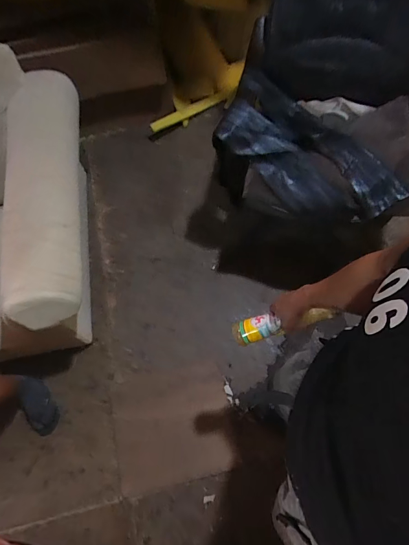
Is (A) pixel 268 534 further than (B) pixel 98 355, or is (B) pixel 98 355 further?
(B) pixel 98 355

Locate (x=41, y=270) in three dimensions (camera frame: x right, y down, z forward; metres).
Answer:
(-0.454, -0.006, 1.007)

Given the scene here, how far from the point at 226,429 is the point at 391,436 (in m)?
1.098

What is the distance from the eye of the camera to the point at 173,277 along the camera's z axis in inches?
62.87

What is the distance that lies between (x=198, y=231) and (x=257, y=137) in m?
0.698

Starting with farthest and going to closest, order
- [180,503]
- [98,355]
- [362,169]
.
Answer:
1. [98,355]
2. [180,503]
3. [362,169]

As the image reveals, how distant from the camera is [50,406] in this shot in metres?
1.384

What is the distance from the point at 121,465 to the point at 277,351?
0.726 metres

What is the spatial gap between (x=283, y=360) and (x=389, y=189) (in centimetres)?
75.7

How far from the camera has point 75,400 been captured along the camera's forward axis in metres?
1.401

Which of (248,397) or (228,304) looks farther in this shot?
(228,304)

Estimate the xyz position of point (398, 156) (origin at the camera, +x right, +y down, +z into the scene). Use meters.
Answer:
(0.611, -0.366, 1.137)

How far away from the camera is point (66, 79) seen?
4.441 ft

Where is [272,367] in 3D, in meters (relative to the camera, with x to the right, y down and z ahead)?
(0.277, 0.387, 1.465)

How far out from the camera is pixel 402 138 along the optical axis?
3.806ft

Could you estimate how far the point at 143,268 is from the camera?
1613 mm

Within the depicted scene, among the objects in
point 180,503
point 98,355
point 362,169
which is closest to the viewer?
point 362,169

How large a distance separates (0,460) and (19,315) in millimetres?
667

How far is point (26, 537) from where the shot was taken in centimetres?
121.7

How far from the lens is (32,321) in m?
1.105

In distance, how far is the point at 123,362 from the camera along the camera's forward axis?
1.445m

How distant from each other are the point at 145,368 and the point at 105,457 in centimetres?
34.1
